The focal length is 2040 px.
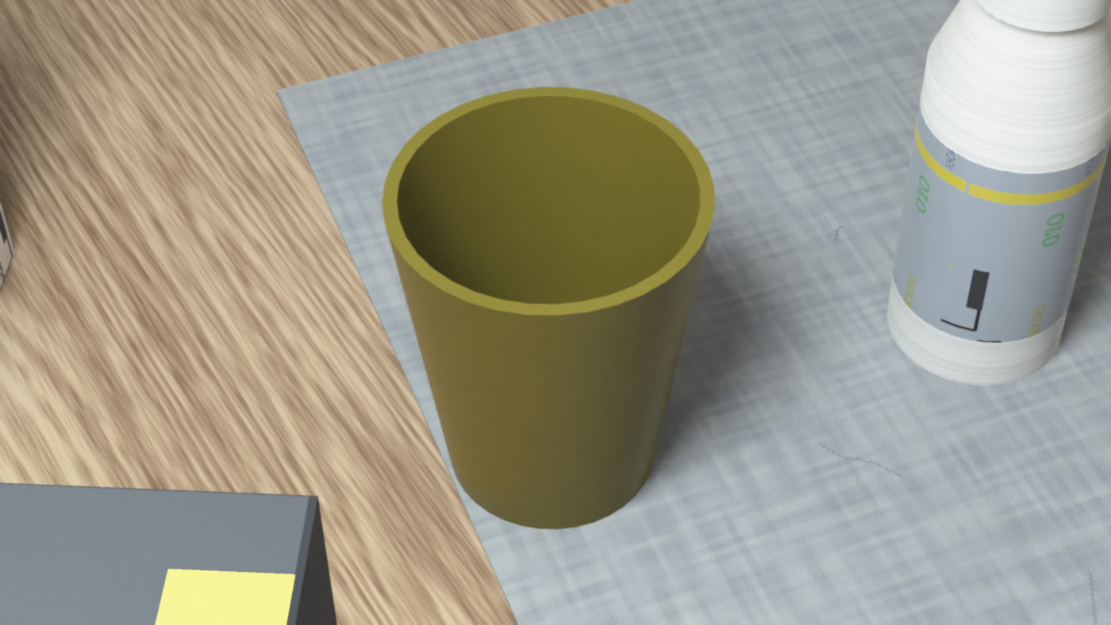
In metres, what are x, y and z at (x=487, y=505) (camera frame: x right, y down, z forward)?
(-0.015, 0.043, 0.457)

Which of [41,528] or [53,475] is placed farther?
[53,475]

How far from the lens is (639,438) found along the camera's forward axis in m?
0.440

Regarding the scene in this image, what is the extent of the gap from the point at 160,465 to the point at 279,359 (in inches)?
1.61

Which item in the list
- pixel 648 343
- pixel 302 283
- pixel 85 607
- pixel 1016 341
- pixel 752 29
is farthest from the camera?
pixel 752 29

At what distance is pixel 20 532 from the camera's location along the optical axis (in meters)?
0.219

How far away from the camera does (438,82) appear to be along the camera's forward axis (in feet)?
1.846

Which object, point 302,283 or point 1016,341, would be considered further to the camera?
point 302,283

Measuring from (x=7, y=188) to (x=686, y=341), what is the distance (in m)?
0.185

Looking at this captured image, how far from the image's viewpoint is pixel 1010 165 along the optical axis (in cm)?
43.4

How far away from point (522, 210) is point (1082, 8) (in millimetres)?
127

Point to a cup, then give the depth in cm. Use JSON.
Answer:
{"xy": [550, 235], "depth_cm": 45.9}

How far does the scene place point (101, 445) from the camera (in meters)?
0.475

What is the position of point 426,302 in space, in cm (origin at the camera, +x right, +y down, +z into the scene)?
(-2.6, -0.2, 40.5)

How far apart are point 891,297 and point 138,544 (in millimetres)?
303

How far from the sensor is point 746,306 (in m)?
0.503

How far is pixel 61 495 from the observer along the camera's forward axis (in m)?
0.223

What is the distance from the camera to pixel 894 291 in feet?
1.602
